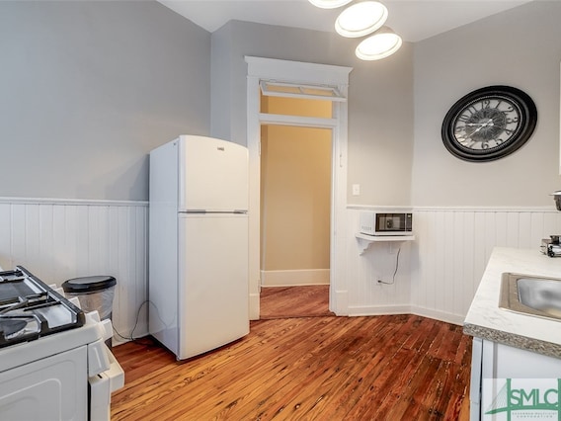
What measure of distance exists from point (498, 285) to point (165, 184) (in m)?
1.97

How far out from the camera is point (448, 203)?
2.86m

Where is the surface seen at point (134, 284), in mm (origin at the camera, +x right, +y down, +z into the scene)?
(-1170, 589, 2306)

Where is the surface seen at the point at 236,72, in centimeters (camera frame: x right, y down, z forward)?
(-40, -125, 265)

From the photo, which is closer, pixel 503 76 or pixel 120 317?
pixel 120 317

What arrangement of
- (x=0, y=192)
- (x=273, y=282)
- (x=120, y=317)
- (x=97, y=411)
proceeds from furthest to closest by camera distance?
(x=273, y=282)
(x=120, y=317)
(x=0, y=192)
(x=97, y=411)

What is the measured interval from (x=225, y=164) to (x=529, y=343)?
188 cm

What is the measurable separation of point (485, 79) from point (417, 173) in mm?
967

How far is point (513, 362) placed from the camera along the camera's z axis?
2.18 ft

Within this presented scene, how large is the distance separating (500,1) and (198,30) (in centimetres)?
260

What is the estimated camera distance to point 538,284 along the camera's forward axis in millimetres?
1173

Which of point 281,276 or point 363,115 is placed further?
point 281,276

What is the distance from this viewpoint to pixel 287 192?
403cm

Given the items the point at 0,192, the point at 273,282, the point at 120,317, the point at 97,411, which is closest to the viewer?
the point at 97,411

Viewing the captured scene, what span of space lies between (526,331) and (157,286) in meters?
2.18

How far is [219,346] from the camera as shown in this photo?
218 cm

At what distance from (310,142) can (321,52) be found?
1.38m

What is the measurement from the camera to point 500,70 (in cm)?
263

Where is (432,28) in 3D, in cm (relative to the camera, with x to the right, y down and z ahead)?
(142, -172, 284)

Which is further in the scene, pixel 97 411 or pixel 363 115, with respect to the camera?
pixel 363 115

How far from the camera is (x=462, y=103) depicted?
9.09 feet

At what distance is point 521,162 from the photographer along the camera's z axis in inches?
99.6

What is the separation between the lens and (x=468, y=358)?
2.14 m
